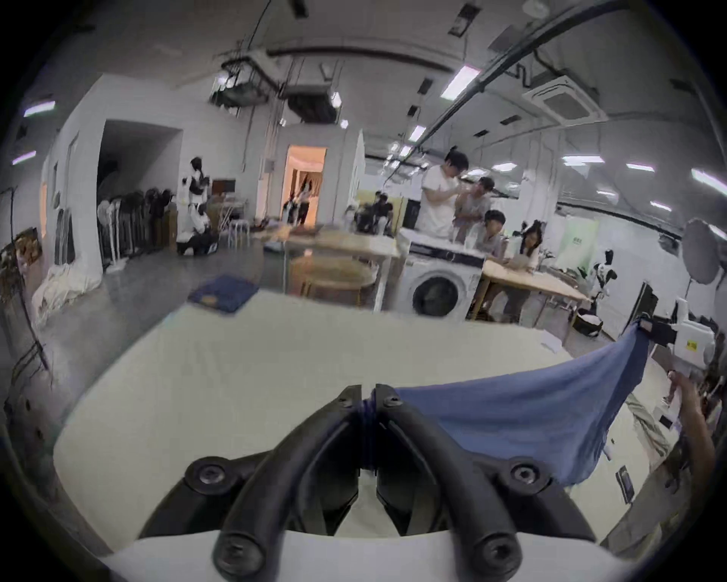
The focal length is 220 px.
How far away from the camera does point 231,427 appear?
357 mm

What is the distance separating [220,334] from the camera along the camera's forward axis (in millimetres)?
619

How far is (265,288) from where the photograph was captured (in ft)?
7.340

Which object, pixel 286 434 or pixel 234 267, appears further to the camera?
pixel 234 267

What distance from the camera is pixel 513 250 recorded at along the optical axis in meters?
2.060

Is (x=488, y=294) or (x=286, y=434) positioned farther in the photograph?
(x=488, y=294)

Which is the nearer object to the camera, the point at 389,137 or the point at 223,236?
the point at 223,236

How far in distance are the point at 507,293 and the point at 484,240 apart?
702 mm

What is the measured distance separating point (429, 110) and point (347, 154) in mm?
4220

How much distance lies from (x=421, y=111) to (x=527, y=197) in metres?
4.946

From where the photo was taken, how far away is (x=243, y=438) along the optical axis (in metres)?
0.344

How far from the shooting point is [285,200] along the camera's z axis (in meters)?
5.681

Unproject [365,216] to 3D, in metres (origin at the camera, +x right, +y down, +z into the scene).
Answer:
(0.025, -0.944, 2.603)

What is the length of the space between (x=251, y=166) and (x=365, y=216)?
13.846ft

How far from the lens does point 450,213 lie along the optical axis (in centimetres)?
186.8

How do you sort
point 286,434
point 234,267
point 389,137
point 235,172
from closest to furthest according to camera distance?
point 286,434
point 234,267
point 235,172
point 389,137

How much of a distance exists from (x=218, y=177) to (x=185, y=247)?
2550mm

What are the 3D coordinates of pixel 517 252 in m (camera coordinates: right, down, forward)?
(1.756, -0.444, 2.038)

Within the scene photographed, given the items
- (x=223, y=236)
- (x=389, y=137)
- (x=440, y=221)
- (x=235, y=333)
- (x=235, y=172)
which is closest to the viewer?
(x=235, y=333)

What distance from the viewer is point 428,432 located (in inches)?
2.67

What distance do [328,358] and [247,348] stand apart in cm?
26.2

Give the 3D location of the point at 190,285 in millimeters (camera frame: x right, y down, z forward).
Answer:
(-2001, -76, 1964)

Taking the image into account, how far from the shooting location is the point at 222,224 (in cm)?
357.1
